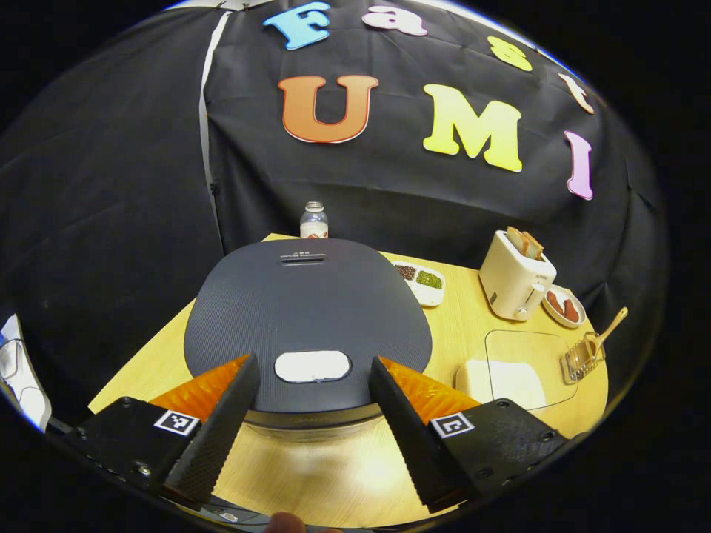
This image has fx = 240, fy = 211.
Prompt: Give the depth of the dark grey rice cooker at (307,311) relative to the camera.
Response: Close to 0.192 m.

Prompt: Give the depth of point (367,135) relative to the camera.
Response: Close to 0.616 m.

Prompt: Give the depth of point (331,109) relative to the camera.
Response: Close to 0.585 m.

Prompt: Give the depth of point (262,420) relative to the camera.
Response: Close to 0.125 m.

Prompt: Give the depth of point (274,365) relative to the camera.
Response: Close to 0.143 m.

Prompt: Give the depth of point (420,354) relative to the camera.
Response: Close to 0.164 m.

